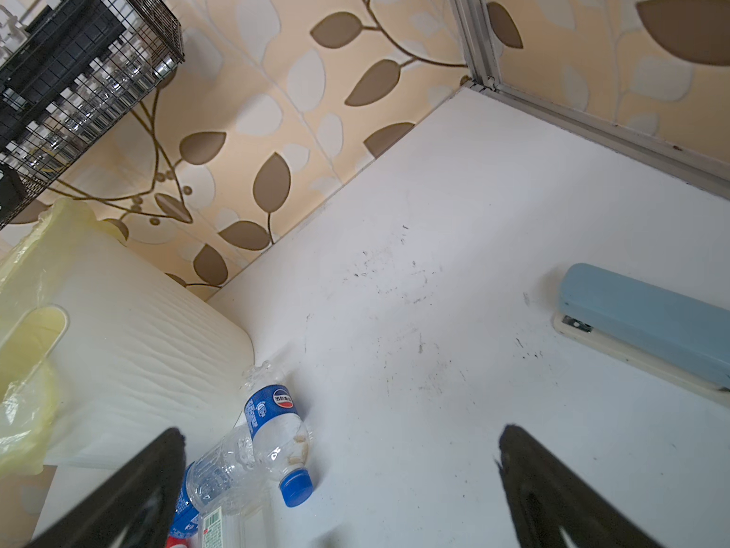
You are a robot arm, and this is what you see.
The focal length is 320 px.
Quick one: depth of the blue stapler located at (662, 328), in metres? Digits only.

0.219

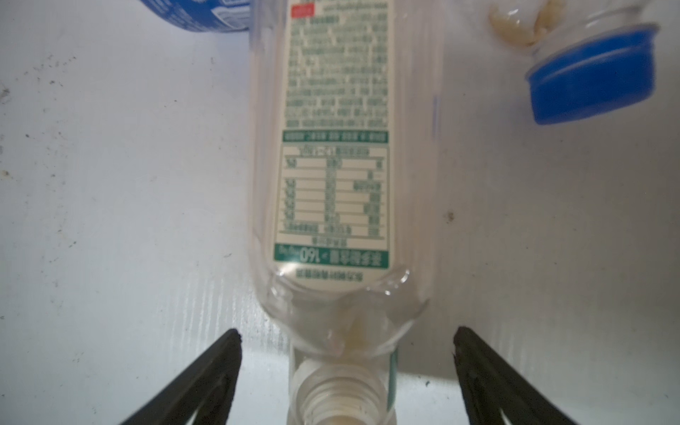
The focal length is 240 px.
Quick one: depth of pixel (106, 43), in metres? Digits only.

0.136

